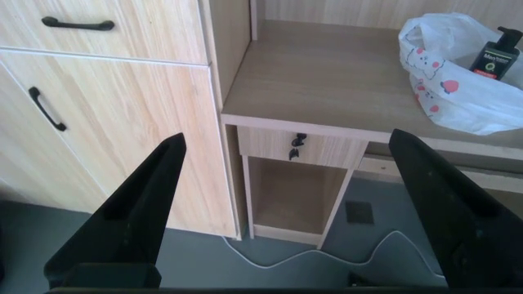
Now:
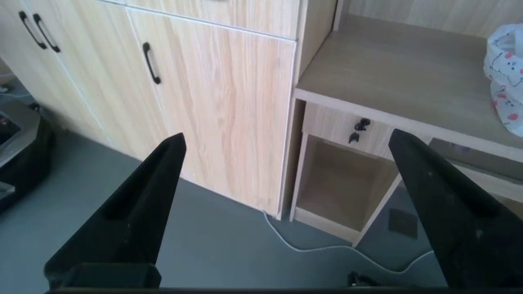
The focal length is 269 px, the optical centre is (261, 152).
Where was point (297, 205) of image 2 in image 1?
[255, 222]
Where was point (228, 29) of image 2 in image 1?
[129, 62]
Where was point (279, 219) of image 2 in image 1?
[239, 239]
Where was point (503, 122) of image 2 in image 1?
[428, 115]
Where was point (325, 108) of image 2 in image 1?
[258, 128]
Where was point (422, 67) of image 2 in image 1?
[345, 67]
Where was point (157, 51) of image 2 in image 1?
[50, 95]
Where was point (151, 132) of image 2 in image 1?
[74, 182]
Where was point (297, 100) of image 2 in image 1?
[227, 126]
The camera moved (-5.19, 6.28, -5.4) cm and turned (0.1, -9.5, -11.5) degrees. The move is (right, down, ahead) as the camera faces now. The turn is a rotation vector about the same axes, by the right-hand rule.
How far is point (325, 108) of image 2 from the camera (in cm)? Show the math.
In image 1: (258, 128)
Lens distortion: small
With the camera's turn undone = (258, 128) rotated by (-0.1, 9.5, 11.5) degrees = (308, 133)
Parallax in y = 133 - 108 = 25 px
Pixels from centre = 133 - 152 = -19 px
Depth = (focal length × move down - pixels from centre × move ahead) / parallax = (269 × 6.28 - (-19) × (-5.4)) / 25 = (1689.32 - 102.6) / 25 = 1586.72 / 25 = 63.5 cm
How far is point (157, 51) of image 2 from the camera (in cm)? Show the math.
In image 1: (50, 95)
Lens distortion: small
With the camera's turn undone = (50, 95) rotated by (-0.1, 9.5, 11.5) degrees = (127, 69)
Parallax in x = 127 - 157 = -30 px
Pixels from centre = 127 - 261 = -134 px
Depth = (focal length × move right - pixels from centre × move ahead) / parallax = (269 × (-5.19) - (-134) × (-5.4)) / (-30) = (-1396.11 - 723.6) / (-30) = -2119.71 / (-30) = 70.7 cm
